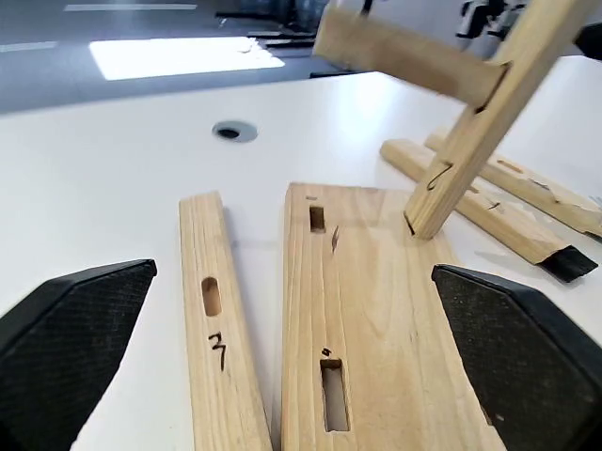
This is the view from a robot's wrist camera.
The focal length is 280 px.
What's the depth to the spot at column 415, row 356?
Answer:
0.176 m
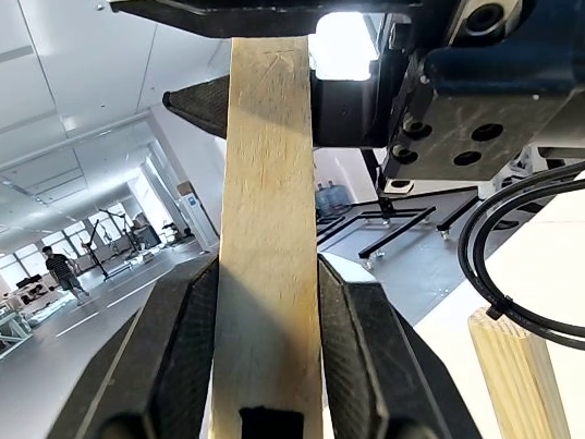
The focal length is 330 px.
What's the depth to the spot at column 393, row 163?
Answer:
0.122 m
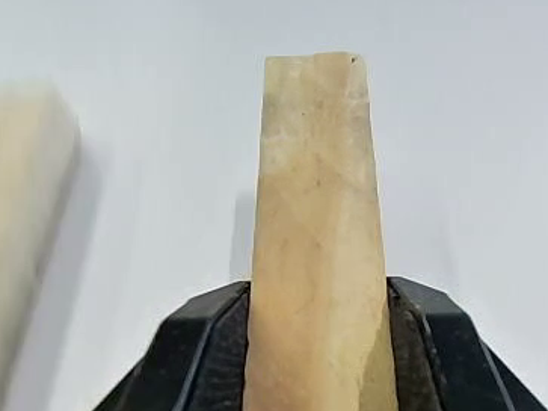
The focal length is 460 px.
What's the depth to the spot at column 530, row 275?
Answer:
0.145 m
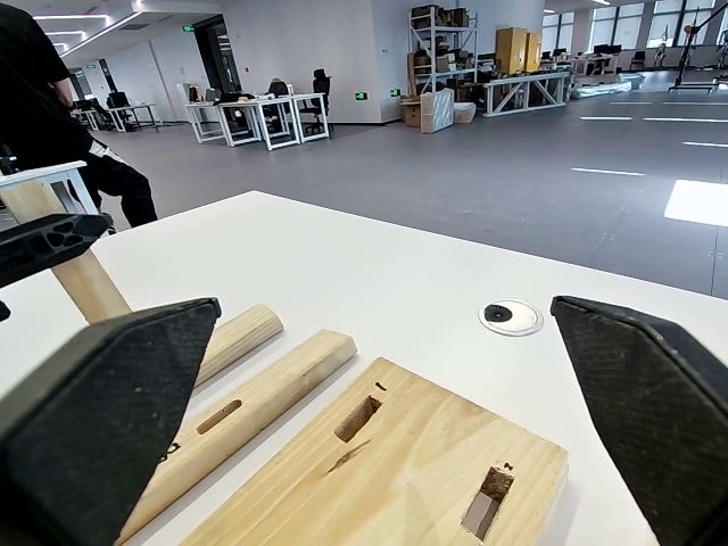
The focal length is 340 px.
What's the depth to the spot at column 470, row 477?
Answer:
0.183 m
